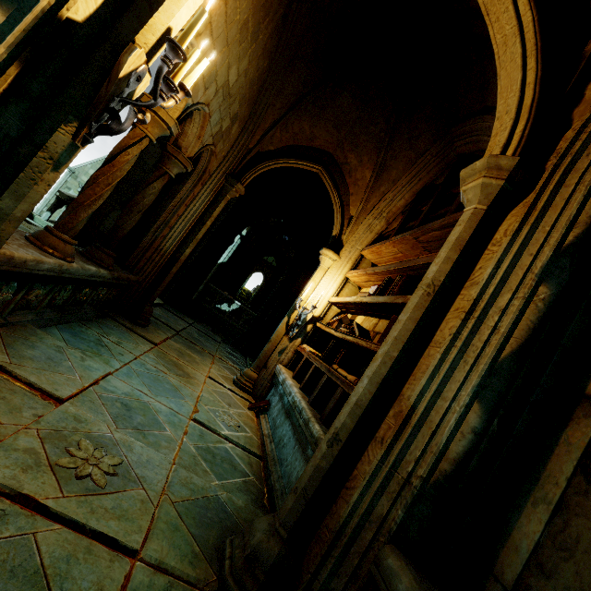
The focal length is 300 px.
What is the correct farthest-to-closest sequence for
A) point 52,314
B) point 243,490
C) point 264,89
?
point 264,89, point 52,314, point 243,490

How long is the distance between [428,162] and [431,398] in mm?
4451

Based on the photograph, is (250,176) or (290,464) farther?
(250,176)

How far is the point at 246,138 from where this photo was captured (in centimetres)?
543

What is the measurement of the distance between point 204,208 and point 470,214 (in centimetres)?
459

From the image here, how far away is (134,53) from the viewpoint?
62.4 inches

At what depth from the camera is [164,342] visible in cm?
551

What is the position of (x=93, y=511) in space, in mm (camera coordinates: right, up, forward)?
(-1120, -1196, 1640)

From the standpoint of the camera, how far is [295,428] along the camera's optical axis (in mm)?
3387

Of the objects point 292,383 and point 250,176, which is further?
point 250,176

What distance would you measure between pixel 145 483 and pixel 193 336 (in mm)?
5608

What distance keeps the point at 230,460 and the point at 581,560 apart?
107 inches

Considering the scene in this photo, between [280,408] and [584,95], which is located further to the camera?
[280,408]

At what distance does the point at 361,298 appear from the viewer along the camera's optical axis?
4230mm

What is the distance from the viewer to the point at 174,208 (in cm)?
494

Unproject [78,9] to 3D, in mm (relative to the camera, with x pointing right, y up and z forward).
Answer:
(-1078, 1423, 1472)

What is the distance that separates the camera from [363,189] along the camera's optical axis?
6047 millimetres

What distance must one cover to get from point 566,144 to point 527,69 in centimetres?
68

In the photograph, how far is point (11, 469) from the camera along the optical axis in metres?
1.57

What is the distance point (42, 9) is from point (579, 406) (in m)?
3.30

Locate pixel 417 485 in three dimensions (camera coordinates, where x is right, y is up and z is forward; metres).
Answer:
(0.65, -1.01, 1.58)

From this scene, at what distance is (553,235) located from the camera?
5.84ft

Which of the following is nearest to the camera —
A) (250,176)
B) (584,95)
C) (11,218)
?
(11,218)
